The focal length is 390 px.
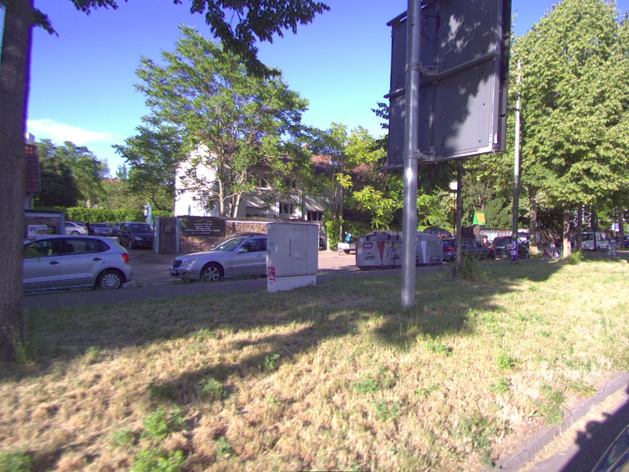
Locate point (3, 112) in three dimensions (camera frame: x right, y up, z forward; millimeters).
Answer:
(-2933, 1121, 3773)

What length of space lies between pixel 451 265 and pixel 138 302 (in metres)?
7.81

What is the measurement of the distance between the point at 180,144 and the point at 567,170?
2109 cm

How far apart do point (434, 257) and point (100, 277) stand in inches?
514

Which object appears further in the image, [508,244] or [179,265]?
[508,244]

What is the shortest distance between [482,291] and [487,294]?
0.37ft

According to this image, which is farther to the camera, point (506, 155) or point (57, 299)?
point (506, 155)

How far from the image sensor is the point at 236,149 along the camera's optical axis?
27737 mm

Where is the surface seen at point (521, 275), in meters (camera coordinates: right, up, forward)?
(6.10, -1.12, 11.33)

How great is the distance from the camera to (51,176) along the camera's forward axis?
213 ft

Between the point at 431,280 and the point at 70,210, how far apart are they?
6033 cm

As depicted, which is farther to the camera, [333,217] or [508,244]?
[333,217]

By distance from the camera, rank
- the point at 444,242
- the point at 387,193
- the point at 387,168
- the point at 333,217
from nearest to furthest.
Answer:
1. the point at 387,168
2. the point at 444,242
3. the point at 333,217
4. the point at 387,193

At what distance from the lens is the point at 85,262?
370 inches

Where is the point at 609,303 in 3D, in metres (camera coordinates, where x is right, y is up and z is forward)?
(5.49, -1.21, 7.11)

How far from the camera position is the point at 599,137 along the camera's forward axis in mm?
14448

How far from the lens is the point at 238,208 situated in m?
32.0

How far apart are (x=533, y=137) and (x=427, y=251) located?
7.46m

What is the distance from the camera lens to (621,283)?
399 inches

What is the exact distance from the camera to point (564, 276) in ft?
37.0

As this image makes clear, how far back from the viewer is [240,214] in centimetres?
3213

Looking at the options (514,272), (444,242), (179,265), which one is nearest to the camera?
(179,265)

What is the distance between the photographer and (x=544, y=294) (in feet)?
25.6
